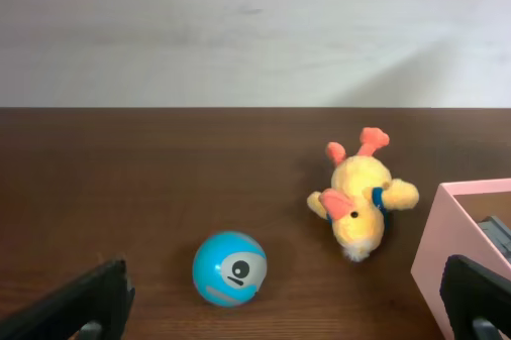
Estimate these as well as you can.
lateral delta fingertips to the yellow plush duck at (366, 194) It's 3.0 inches to the right.
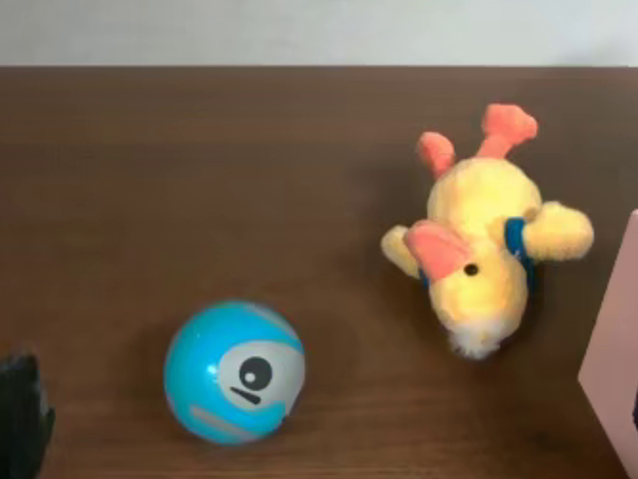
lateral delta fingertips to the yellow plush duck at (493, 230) It's 3.0 inches to the right.
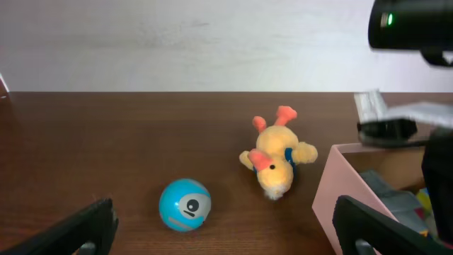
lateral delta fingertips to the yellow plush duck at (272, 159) It's 2.4 inches to the right.
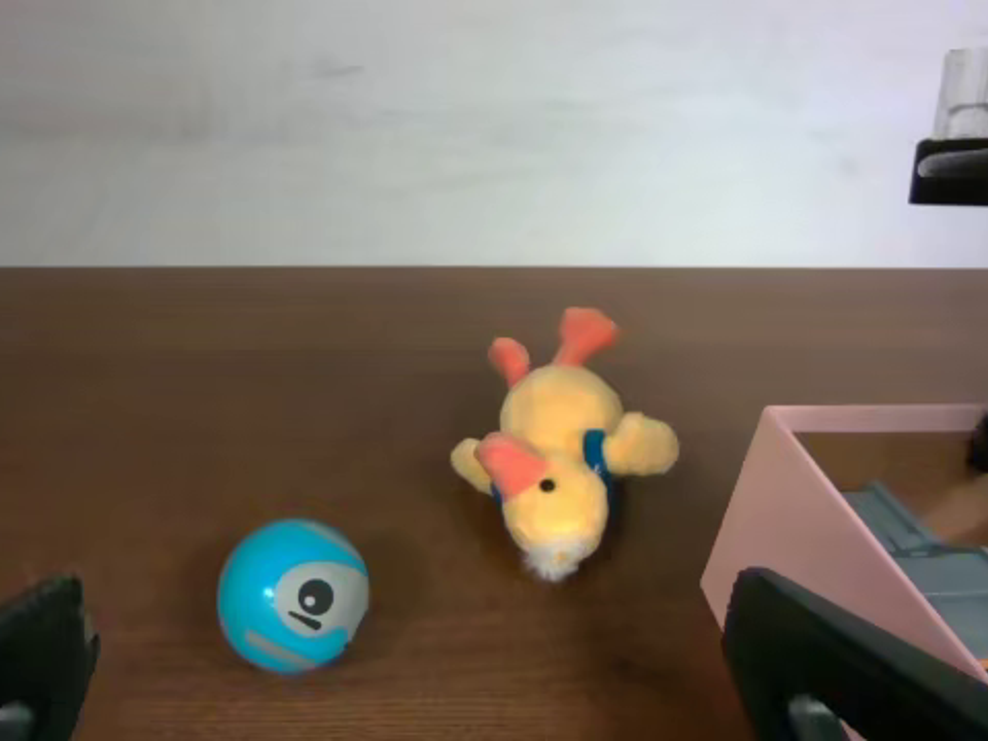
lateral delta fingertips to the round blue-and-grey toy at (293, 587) It's 1.7 inches to the left.
